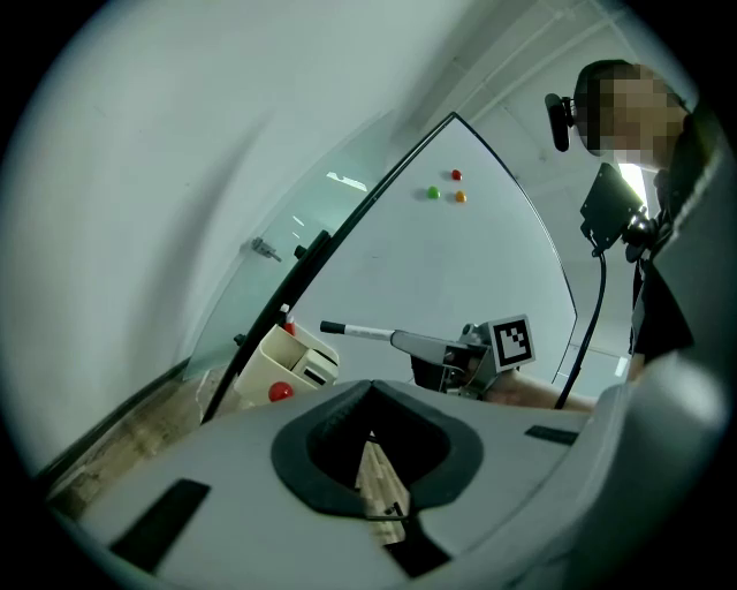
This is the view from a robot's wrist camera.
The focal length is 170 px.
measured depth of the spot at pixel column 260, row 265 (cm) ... 91
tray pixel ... column 271, row 362
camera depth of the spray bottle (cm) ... Not in frame.
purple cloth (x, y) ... No purple cloth in this image.
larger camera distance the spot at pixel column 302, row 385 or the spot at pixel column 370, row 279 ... spot at pixel column 370, row 279
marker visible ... Yes.
